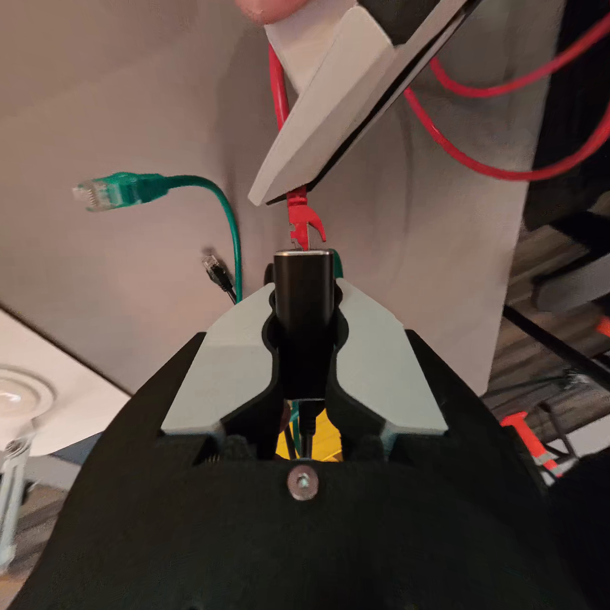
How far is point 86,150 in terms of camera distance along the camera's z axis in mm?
181

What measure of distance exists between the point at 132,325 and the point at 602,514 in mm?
447

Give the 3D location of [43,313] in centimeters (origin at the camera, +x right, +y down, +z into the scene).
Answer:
(-24.3, 0.8, 23.8)

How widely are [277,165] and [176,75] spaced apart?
0.15m

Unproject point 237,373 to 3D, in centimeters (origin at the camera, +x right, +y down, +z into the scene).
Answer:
(-2.0, 2.0, 7.6)

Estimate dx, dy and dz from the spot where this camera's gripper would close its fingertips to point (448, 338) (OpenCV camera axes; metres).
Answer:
(0.244, 0.067, 0.294)

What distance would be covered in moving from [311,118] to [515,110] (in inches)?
11.18

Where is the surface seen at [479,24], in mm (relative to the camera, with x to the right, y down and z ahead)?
(133, -214, 196)

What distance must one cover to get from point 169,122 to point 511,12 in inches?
10.74

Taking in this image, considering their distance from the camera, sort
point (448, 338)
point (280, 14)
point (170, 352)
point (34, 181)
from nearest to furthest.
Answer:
point (280, 14)
point (34, 181)
point (170, 352)
point (448, 338)

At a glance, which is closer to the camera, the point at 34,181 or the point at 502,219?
the point at 34,181

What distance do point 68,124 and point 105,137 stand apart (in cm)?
2.0

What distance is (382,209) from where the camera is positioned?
266 millimetres

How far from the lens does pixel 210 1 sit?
0.16 meters

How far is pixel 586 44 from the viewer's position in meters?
0.21

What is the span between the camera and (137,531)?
4.3 cm

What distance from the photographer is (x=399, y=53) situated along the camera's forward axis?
0.213 feet

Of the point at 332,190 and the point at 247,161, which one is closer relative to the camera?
the point at 247,161

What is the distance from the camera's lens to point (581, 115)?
0.26 metres

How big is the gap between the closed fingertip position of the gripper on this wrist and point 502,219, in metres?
0.31

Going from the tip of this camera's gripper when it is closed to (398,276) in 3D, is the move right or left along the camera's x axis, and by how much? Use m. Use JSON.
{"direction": "right", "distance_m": 0.118}

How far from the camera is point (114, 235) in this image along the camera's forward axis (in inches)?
8.50

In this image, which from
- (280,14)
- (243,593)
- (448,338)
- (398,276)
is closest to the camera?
(243,593)

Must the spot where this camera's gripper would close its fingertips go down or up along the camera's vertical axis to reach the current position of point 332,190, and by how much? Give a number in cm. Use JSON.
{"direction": "up", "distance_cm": 9.7}

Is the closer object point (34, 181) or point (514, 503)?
point (514, 503)

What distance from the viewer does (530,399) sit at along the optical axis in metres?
2.87

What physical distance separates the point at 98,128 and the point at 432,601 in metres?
0.27
